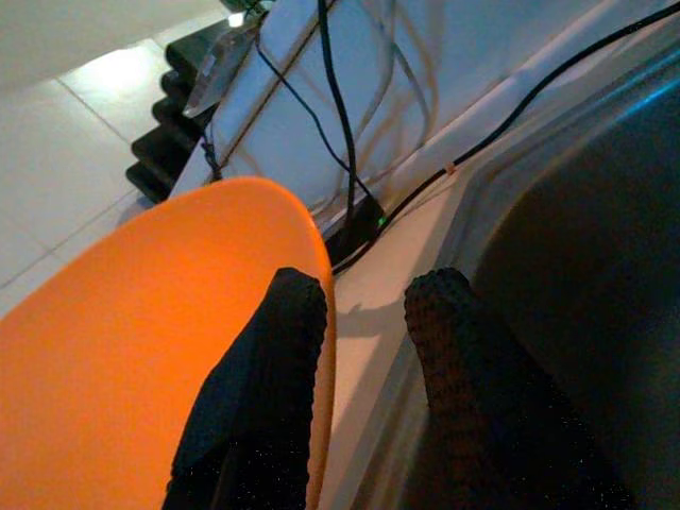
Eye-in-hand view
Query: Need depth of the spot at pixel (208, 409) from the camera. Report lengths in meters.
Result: 0.064 m
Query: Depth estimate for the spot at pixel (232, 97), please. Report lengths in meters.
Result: 0.501 m
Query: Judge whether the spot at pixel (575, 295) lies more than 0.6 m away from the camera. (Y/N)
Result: N
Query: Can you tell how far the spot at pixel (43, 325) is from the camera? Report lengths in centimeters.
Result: 23.9 cm
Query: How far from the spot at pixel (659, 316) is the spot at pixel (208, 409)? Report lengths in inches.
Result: 13.0 in
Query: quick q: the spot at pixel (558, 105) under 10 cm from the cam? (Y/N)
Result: N
